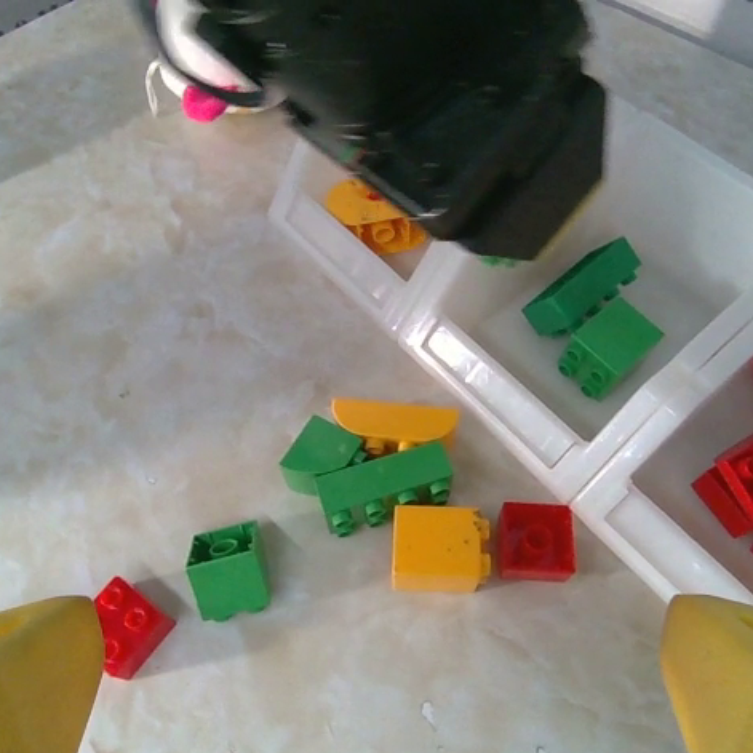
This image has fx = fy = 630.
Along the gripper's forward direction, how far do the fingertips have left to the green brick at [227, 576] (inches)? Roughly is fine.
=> Looks like 6 inches.
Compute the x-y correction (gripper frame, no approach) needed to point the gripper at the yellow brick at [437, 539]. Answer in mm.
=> It's 26 millimetres right and 109 millimetres down in the gripper's frame.
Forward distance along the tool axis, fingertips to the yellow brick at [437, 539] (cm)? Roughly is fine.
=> 15 centimetres more.
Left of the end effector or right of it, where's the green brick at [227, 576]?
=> For the green brick at [227, 576], it's left.
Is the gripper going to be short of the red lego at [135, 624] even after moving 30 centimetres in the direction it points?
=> No
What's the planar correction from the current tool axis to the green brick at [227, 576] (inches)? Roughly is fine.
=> To center the green brick at [227, 576] on the tool axis, the gripper moves 3 inches left and 5 inches down.
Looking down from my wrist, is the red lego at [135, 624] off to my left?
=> Yes
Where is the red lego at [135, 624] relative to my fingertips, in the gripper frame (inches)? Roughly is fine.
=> In the tool frame, the offset from the fingertips to the red lego at [135, 624] is 4 inches left, 6 inches down and 5 inches forward.
